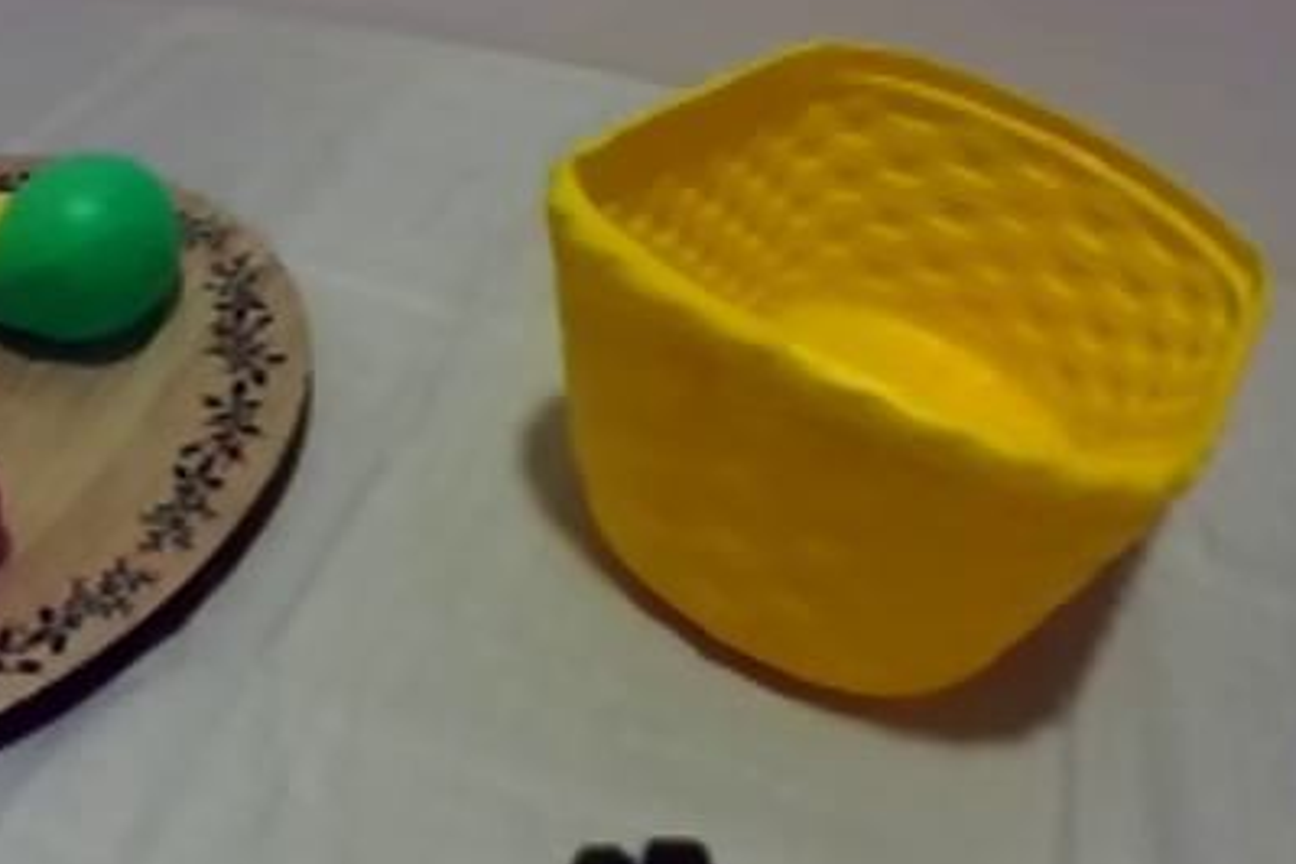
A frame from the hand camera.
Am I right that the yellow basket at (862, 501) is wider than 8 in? Nope
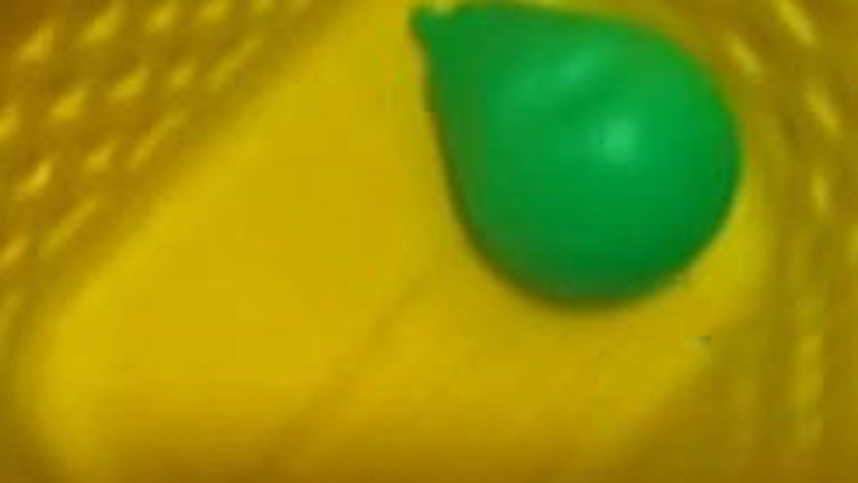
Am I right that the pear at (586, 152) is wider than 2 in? Yep
